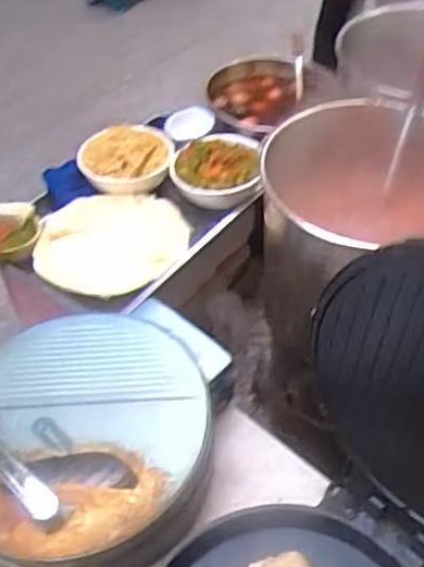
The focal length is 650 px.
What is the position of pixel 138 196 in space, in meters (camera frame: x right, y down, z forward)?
(-0.149, -0.178, 1.327)

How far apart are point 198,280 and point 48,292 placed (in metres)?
0.44

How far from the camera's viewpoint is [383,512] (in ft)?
2.50

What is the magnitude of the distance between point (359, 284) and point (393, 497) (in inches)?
10.39

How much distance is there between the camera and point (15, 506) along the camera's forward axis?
76.9 centimetres

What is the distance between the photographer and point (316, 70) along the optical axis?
1.53 meters

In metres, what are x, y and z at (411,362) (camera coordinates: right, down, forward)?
(0.201, 0.080, 0.651)

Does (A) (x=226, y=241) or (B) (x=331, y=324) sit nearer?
(B) (x=331, y=324)

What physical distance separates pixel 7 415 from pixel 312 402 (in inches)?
20.50

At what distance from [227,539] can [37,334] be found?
1.253ft

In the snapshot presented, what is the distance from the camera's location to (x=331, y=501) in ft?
2.60

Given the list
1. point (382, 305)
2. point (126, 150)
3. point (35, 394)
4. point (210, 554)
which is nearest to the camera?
point (382, 305)

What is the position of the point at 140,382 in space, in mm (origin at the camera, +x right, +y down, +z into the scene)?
(-95, 133, 885)

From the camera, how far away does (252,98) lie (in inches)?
60.73

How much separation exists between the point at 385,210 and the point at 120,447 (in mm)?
561

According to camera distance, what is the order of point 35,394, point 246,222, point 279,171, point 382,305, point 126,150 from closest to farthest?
point 382,305 < point 35,394 < point 279,171 < point 126,150 < point 246,222

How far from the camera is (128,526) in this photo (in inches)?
29.78

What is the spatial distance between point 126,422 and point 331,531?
0.28 meters

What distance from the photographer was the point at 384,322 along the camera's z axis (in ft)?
2.14

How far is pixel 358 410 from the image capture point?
28.65 inches

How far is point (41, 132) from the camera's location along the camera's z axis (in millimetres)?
2660

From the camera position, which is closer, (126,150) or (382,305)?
(382,305)
